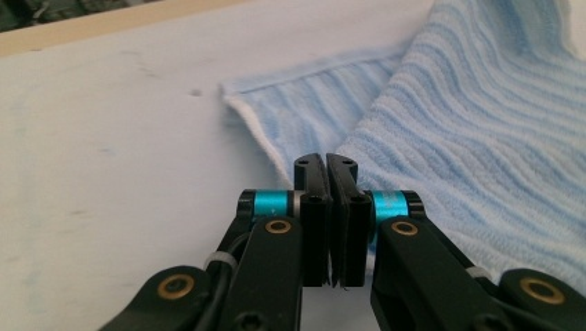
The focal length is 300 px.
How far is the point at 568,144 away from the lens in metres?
0.164

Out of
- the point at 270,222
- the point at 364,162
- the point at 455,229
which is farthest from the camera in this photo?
the point at 364,162

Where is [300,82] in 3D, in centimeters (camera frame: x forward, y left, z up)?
(19.3, -0.5, 5.4)

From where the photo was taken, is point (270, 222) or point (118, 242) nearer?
point (270, 222)

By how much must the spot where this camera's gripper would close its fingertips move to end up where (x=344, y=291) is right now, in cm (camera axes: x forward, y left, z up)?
(0.3, -1.0, -4.2)

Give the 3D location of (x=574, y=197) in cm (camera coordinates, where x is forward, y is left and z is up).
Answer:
(13.7, -12.9, -1.5)

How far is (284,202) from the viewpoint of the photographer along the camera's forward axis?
8.6 cm

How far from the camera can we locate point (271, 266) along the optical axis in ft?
0.197

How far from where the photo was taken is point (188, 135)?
16.3 centimetres

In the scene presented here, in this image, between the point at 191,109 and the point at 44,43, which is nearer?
the point at 191,109

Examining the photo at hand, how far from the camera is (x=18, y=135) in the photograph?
15.9cm

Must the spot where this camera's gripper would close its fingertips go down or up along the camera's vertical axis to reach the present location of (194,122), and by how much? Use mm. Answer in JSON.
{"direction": "up", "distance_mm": 32}

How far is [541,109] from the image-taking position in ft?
0.599

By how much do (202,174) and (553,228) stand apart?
0.155 meters

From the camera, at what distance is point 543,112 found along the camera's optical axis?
181 millimetres

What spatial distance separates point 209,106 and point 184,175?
49 mm

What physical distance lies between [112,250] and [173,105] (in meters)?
0.088

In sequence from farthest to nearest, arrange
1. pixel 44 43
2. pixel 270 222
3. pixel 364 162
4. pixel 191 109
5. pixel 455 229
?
pixel 44 43
pixel 191 109
pixel 364 162
pixel 455 229
pixel 270 222

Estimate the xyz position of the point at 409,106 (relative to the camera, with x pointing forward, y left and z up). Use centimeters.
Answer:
(17.7, -6.9, 3.5)

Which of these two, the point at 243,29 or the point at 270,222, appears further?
the point at 243,29

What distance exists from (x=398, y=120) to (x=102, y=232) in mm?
157

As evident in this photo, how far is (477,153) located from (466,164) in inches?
0.45

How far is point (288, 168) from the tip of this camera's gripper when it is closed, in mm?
32

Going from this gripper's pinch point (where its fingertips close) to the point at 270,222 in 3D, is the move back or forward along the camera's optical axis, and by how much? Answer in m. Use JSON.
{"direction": "back", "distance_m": 0.039}

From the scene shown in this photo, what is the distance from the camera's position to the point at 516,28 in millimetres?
204

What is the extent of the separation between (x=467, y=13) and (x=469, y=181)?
0.128 m

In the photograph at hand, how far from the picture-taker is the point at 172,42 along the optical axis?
0.216 meters
